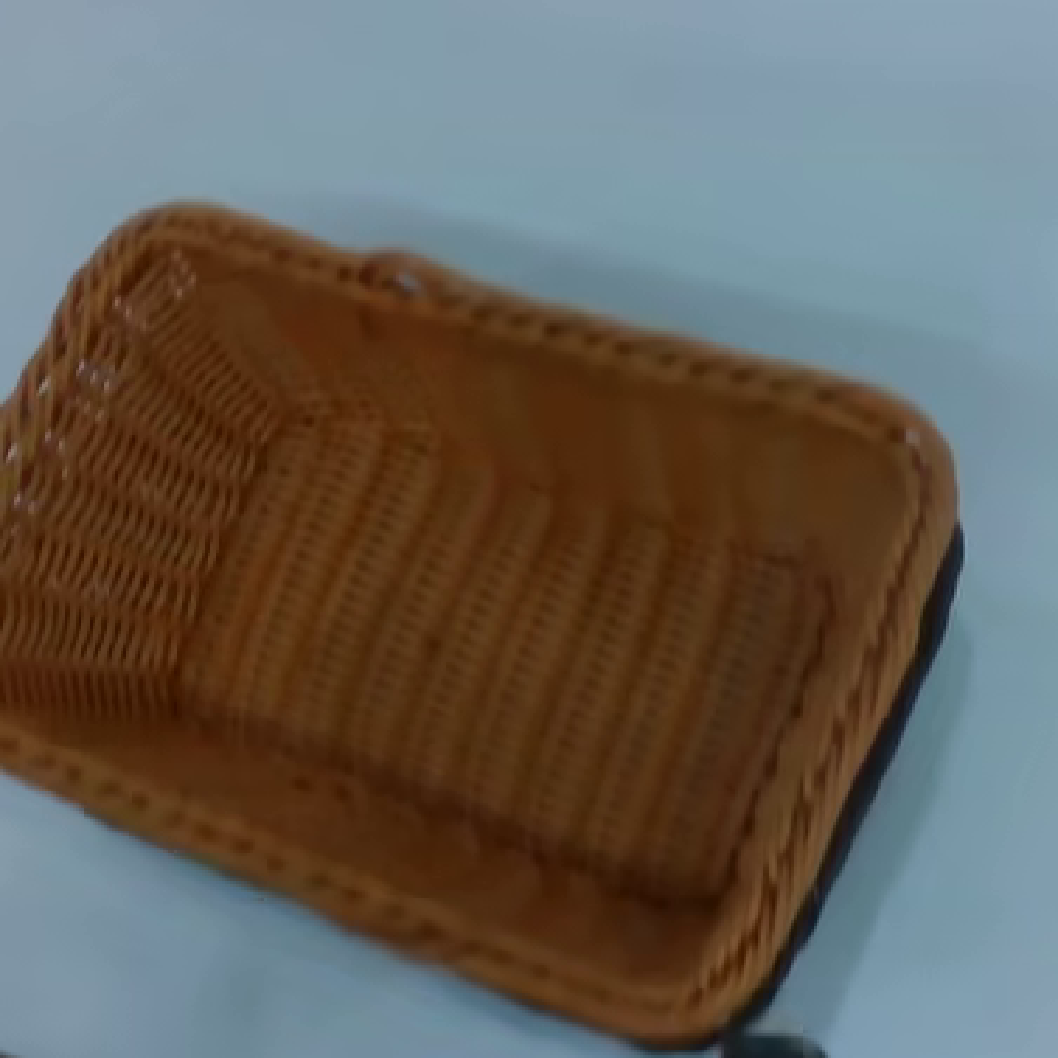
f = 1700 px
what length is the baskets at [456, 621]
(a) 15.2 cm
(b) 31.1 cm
b
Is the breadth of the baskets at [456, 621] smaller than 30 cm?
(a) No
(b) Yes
b
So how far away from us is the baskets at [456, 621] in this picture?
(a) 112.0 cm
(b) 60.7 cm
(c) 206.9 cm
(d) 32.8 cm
b
